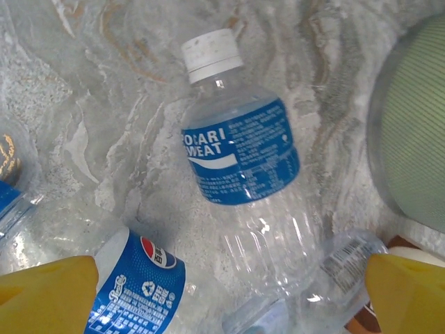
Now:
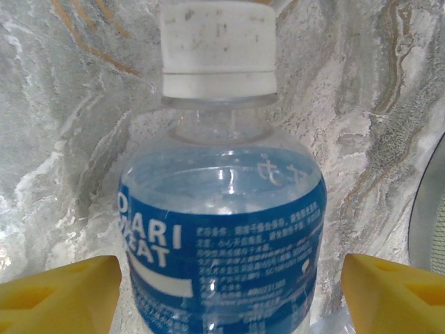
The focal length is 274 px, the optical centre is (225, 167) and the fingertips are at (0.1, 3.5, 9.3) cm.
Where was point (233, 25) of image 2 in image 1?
[216, 40]
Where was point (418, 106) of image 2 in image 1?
[345, 76]
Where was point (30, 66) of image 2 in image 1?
[110, 85]
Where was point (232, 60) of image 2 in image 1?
[220, 55]
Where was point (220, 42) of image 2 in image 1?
[212, 49]
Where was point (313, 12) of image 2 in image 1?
[257, 30]
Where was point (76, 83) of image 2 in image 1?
[133, 91]
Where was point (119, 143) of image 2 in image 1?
[160, 122]
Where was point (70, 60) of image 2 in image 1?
[129, 79]
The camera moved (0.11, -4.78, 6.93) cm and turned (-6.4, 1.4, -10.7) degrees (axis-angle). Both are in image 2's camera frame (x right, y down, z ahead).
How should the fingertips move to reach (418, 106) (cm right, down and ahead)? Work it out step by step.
In image 1: (345, 76)
Lens distortion: small
Corrected for the turn = (345, 76) rotated by (6.4, -1.4, 10.7) degrees = (360, 66)
Parallax in x = 360 − 418 = -58 px
Pixels from centre = 360 − 225 = 135 px
Depth = (focal length × move right − pixels from centre × move ahead) ÷ parallax = (274 × 0.11 − 135 × 6.93) ÷ (-58) = (30.14 − 935.55) ÷ (-58) = -905.41 ÷ (-58) = 15.6 cm
Right of the camera = (x − centre x) × depth ÷ focal length = (418 − 225) × 15.6 ÷ 274 = 11.0 cm
Down from the camera = (y − centre y) × depth ÷ focal length = (106 − 167) × 15.6 ÷ 274 = -3.5 cm
From the fingertips = (right, down, depth) − fingertips = (11.0, -3.5, 15.6) − (0.1, 3.5, 9.3) = (10.9, -7.0, 6.3) cm
Is that point where the fingertips would close? no
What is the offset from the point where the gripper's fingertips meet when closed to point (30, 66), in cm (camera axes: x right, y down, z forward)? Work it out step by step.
In image 1: (110, 85)
Lens distortion: small
Corrected for the turn = (110, 85) rotated by (6.4, -1.4, 10.7) degrees = (118, 27)
Parallax in x = 118 − 30 = 88 px
Pixels from centre = 118 − 225 = -107 px
Depth = (focal length × move right − pixels from centre × move ahead) ÷ parallax = (274 × 0.11 − (-107) × 6.93) ÷ 88 = (30.14 − (-741.51)) ÷ 88 = 771.65 ÷ 88 = 8.8 cm
Right of the camera ≈ -6.4 cm
Down from the camera ≈ -3.3 cm
From the fingertips = (right, down, depth) − fingertips = (-6.4, -3.3, 8.8) − (0.1, 3.5, 9.3) = (-6.5, -6.8, -0.5) cm
Is that point where the fingertips would close? no
